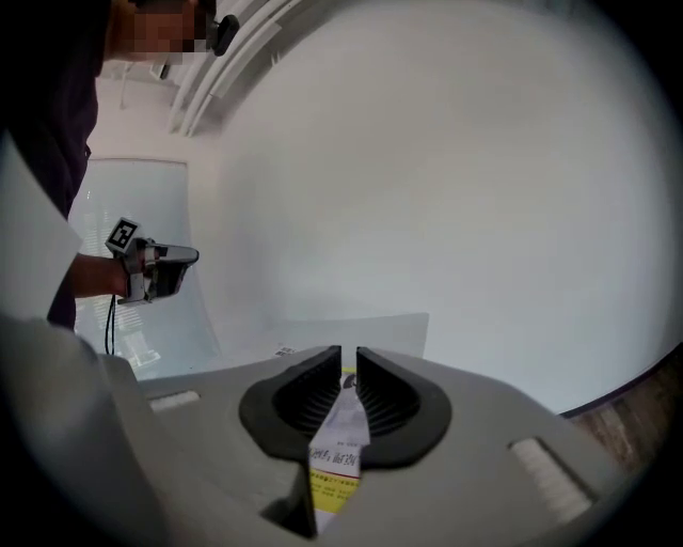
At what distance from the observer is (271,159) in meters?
0.676

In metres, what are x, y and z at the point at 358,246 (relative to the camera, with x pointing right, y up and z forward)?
(0.058, 0.090, 0.583)

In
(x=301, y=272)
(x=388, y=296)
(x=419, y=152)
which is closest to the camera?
(x=419, y=152)

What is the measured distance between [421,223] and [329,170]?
403mm

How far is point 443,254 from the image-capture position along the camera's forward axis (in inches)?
16.86

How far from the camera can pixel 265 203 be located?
73.8 centimetres

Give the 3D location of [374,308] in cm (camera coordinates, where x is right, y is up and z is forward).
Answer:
(12.3, -14.5, 60.5)

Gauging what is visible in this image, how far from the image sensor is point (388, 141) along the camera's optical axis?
43.0 centimetres

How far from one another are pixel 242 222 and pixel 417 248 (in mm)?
904

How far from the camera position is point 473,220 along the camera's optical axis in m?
0.360

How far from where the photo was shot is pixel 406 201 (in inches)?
17.89

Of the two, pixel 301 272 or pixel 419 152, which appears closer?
pixel 419 152

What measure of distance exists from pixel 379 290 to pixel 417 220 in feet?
0.890

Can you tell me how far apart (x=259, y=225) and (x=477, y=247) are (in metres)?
0.923

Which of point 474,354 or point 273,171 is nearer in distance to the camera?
point 474,354

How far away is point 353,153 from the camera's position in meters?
0.504

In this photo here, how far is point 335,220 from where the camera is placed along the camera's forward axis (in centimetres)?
60.8

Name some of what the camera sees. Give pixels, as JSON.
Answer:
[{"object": "yellow-green book", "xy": [336, 454]}]
